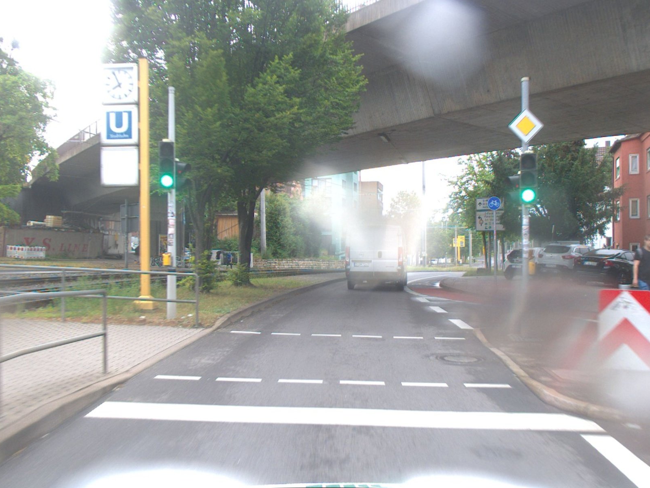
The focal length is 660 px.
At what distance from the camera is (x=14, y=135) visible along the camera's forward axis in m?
42.6

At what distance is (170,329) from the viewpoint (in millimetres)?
11153

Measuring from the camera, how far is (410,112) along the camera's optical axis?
27252 millimetres

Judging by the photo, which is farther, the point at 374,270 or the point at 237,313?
the point at 374,270

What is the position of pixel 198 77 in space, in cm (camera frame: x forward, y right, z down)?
(1339, -260, -325)

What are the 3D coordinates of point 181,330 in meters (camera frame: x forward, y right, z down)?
(11.13, -2.44, 1.39)

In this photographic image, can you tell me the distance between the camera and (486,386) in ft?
23.7

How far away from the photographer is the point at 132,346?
933 cm

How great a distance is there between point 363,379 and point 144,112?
7.85 metres

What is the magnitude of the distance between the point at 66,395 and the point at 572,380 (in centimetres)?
486

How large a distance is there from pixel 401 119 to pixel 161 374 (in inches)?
856

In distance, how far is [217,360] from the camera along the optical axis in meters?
8.71

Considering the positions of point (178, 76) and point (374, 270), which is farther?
point (374, 270)

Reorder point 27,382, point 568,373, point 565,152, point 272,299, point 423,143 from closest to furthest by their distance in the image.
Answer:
1. point 27,382
2. point 568,373
3. point 272,299
4. point 423,143
5. point 565,152

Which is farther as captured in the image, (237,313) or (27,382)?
(237,313)

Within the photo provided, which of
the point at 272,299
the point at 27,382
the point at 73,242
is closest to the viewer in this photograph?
the point at 27,382

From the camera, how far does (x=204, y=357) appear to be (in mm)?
8748

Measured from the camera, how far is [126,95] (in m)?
13.0

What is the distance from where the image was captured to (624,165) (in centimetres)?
4339

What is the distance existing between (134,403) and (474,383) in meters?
3.59

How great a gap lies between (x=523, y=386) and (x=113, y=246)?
68189 mm

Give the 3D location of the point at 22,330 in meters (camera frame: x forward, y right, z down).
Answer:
(10.38, -4.79, 1.31)

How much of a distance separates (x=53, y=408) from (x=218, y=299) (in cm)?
980
